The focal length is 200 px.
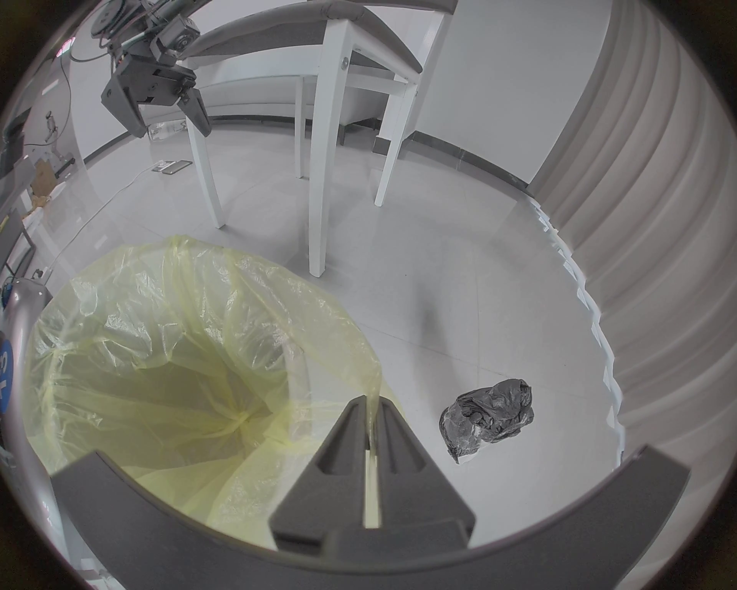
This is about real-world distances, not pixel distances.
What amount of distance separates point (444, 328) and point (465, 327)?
49 millimetres

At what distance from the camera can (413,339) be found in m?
0.359

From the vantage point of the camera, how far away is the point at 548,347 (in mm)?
368

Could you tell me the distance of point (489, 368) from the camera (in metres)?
0.331

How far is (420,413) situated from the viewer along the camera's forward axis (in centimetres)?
27.6

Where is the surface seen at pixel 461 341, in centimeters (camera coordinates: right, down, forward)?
(18.5, 9.0, 36.5)

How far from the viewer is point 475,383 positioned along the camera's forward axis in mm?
312

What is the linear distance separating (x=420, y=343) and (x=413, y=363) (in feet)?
0.135

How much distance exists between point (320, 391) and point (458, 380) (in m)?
0.233

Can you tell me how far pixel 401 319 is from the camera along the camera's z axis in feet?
1.263

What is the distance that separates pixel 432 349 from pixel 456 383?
0.075 metres

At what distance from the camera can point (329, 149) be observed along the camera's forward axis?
20.3 centimetres

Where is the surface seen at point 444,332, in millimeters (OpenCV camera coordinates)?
(152, 72, 375)

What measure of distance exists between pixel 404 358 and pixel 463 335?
0.451 ft

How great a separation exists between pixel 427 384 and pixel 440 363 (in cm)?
4.8

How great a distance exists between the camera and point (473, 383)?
0.312 m

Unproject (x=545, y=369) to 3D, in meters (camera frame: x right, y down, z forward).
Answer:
(0.393, 0.163, 0.332)

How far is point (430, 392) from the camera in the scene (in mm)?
298
